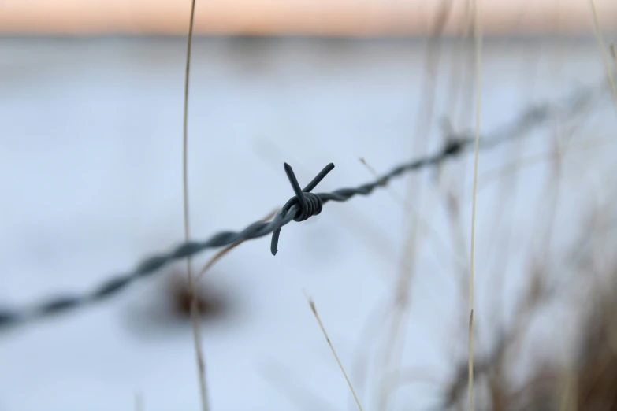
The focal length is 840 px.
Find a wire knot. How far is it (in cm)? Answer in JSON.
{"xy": [300, 201], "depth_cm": 25.8}
